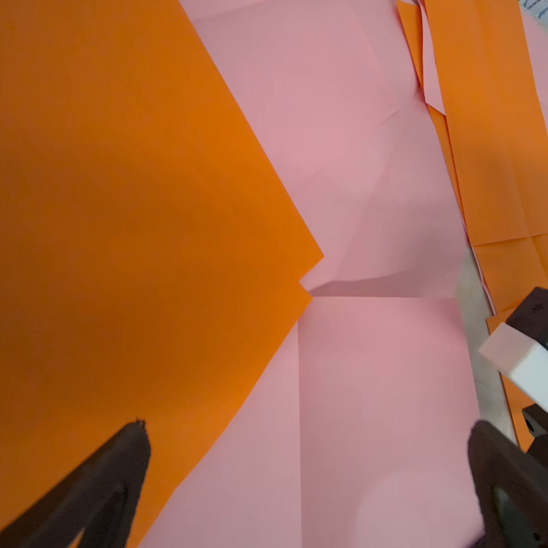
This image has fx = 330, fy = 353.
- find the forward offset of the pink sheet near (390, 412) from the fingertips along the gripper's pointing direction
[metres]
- 0.080 m
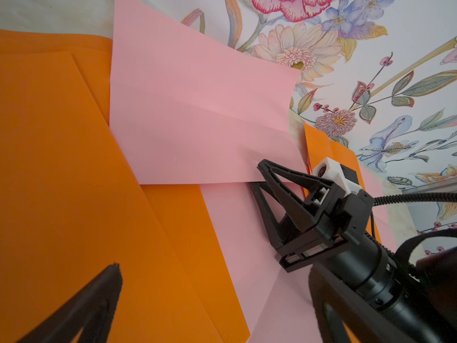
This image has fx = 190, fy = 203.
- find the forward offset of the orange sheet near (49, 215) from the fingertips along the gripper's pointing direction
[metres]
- 0.042 m
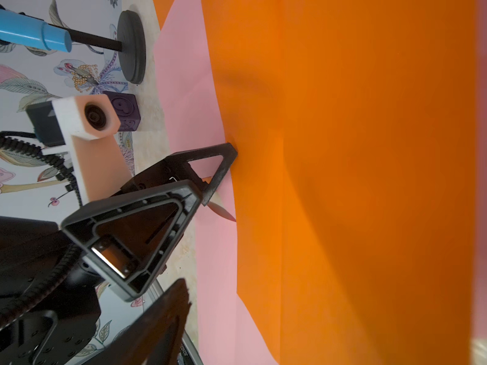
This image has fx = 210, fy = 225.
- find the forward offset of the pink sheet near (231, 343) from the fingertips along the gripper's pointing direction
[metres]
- 0.093 m
